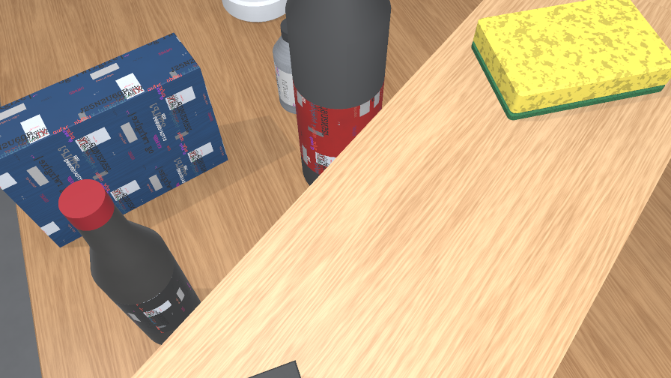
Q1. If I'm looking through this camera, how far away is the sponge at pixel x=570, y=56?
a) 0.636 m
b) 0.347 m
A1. b) 0.347 m

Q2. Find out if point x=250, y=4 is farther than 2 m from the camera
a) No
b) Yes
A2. a) No

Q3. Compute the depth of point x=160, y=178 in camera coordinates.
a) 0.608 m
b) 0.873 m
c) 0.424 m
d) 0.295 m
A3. a) 0.608 m

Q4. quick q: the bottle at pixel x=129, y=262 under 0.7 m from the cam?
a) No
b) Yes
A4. b) Yes

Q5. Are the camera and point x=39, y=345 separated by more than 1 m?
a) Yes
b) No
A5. b) No

